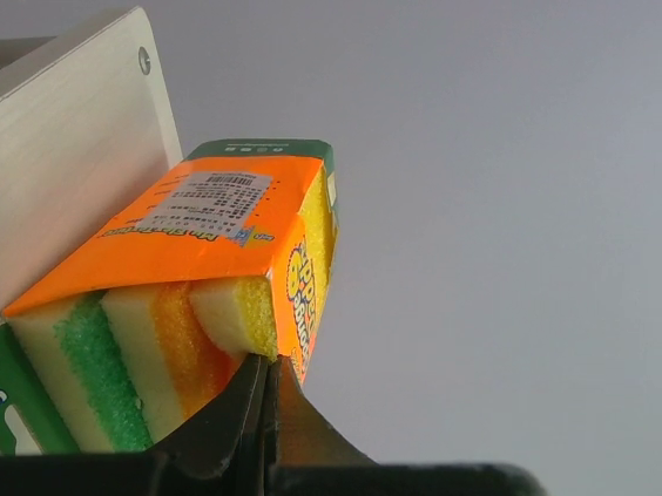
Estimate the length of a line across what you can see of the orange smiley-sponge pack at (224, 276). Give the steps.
Actual size ≈ 13.1 cm
Edge pixels: (40, 380), (335, 215)
Size in pixels = √((335 − 40)² + (380 − 215)²) = 338 px
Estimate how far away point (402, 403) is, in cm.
63.1
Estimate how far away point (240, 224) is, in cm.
14.6
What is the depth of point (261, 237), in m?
0.139
